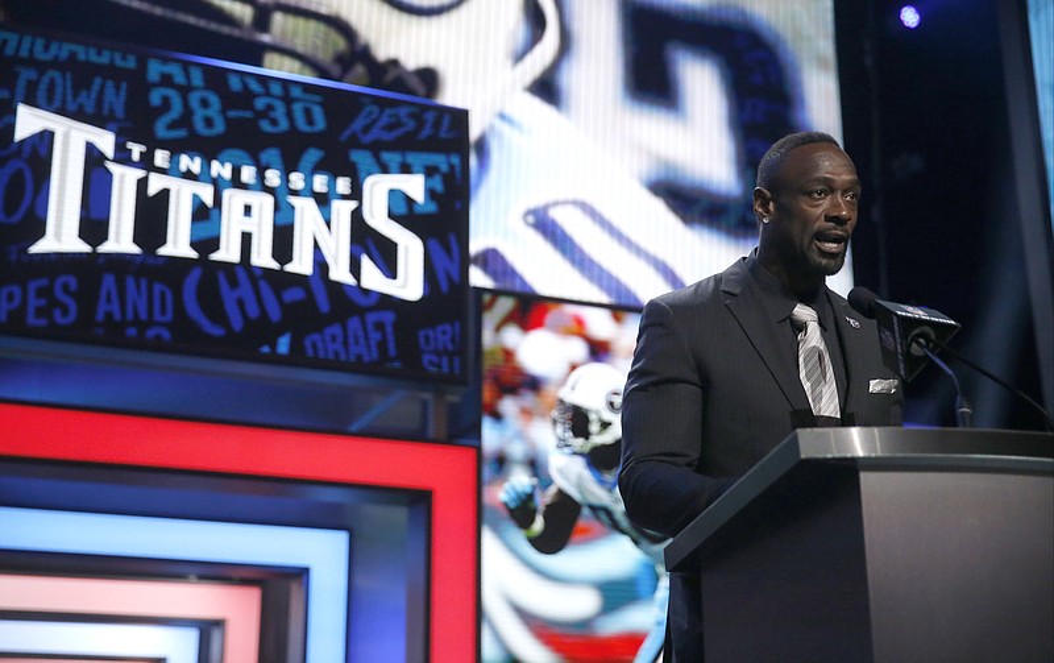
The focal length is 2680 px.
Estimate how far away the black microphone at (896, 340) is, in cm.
304.9
